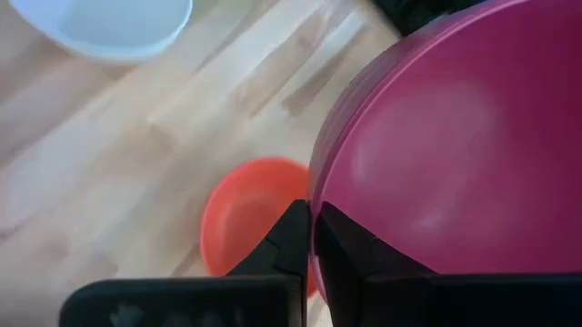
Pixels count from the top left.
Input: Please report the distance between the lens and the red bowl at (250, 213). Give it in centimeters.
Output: I'd estimate 33.9 centimeters.
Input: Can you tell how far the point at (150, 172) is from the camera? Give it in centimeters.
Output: The camera is 30.9 centimeters from the point at (150, 172).
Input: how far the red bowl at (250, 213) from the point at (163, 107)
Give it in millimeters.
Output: Just about 153 millimeters.
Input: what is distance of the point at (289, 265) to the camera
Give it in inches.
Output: Estimated at 2.4 inches.
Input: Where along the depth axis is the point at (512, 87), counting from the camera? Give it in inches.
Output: Looks like 4.9 inches.
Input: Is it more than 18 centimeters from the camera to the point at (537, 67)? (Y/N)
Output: N.
